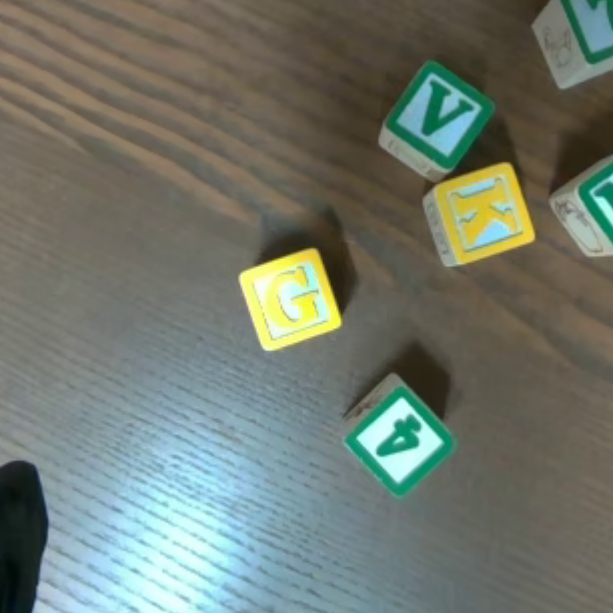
To end up at the green-edged block near 399,441, should the yellow block near 289,297 be nudged left or right? right
Is the width of the yellow block near 289,297 greater than 46 millimetres? nope
To be placed on the yellow block near 289,297, does the green-edged block near 399,441 have to go down or up in the frame? up
